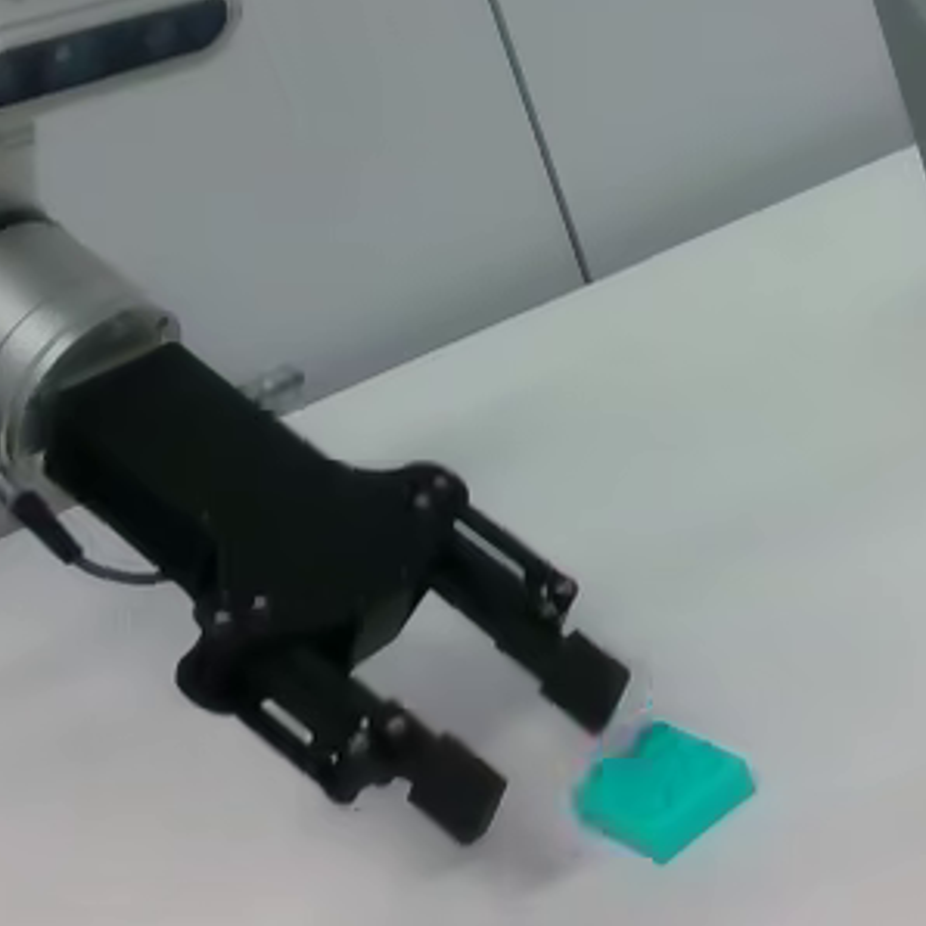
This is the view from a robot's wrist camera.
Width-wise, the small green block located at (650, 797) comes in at 0.035 metres.
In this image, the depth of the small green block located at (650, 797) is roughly 0.463 metres.
